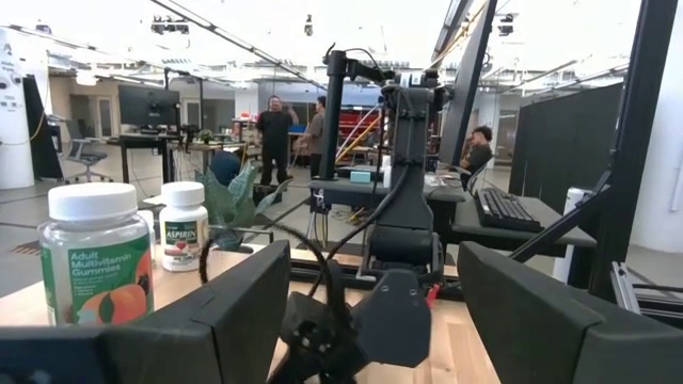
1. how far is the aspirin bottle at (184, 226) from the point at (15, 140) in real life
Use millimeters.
Best guess: 5649 millimeters.
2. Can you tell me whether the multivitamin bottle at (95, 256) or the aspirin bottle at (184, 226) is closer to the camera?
It looks like the multivitamin bottle is nearer.
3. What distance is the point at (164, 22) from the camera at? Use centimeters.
Looks like 483.1 centimeters.
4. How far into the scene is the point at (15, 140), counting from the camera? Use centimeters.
It's about 431.7 centimeters away.
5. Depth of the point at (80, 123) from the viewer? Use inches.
That's 192.2 inches.
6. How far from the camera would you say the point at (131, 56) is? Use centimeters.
Depth: 487.9 centimeters.
